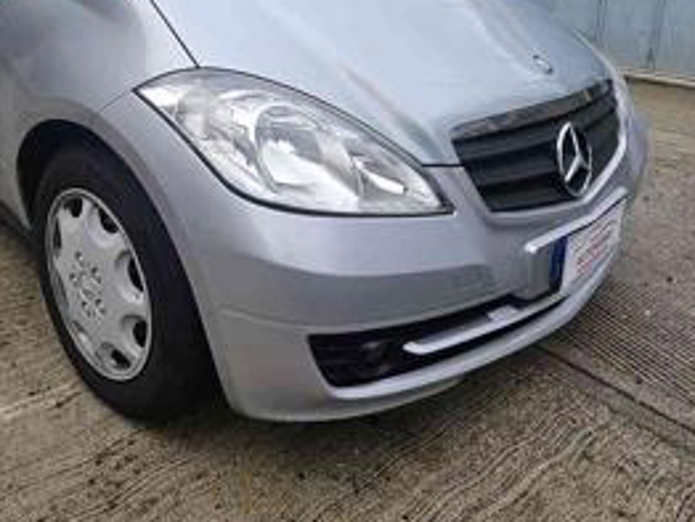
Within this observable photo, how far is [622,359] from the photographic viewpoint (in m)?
2.34

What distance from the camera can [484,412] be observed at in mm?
2045

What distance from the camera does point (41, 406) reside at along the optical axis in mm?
1863

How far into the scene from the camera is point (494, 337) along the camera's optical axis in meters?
1.72

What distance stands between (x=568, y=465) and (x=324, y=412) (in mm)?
707

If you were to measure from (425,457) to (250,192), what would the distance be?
0.86m

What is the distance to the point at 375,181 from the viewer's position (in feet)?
4.75

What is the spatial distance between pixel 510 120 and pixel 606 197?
395mm

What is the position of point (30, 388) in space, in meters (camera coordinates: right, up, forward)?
(-0.85, -0.33, 1.92)

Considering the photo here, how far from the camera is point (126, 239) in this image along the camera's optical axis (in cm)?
159

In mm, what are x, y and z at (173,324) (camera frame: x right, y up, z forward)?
(-376, -125, 1549)

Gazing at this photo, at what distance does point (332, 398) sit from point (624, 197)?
980mm

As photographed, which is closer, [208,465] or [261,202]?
[261,202]

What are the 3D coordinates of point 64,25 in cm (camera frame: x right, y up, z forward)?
(-66, 55, 155)

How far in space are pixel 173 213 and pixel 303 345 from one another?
36 cm

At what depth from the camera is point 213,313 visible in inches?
58.0

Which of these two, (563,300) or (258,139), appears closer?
(258,139)

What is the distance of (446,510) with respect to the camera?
1770 mm

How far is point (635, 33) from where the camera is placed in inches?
246

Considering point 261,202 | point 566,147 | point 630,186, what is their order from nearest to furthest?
point 261,202 → point 566,147 → point 630,186

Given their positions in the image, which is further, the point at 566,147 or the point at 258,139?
the point at 566,147

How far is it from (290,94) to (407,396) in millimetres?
665

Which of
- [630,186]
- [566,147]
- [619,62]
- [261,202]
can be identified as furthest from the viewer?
[619,62]
